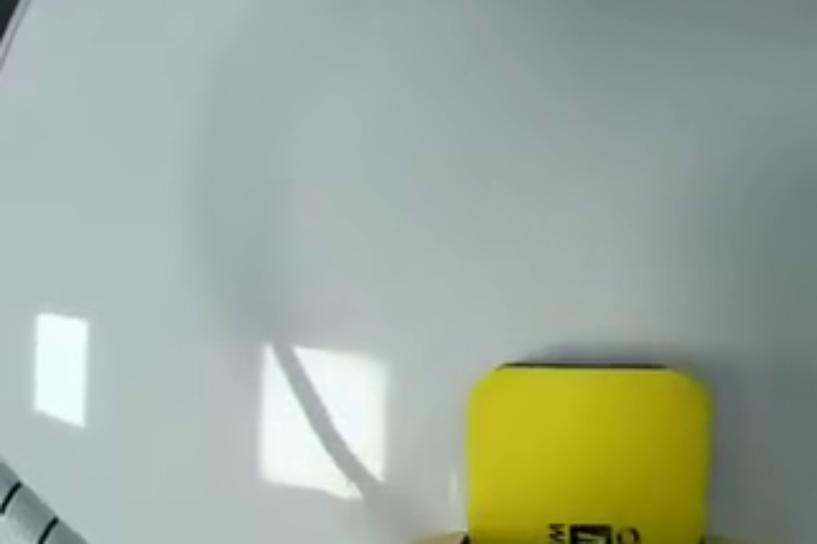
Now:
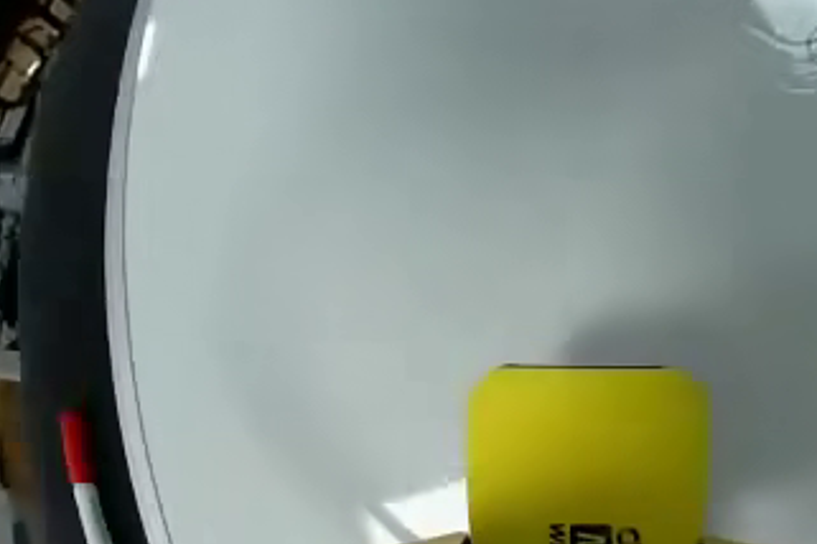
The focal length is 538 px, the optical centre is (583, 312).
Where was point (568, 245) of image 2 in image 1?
[240, 27]
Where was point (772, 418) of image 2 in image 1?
[301, 245]
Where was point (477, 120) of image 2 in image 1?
out of view
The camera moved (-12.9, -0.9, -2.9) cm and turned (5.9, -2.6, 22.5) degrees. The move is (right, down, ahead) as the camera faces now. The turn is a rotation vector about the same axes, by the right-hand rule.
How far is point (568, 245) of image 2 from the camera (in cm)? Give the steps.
Same point in image 1: (240, 27)
Lens distortion: too large to triangulate
Estimated depth ≈ 17.6 cm
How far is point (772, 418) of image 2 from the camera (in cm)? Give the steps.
Same point in image 1: (301, 245)
Lens distortion: too large to triangulate
Estimated depth ≈ 16.2 cm
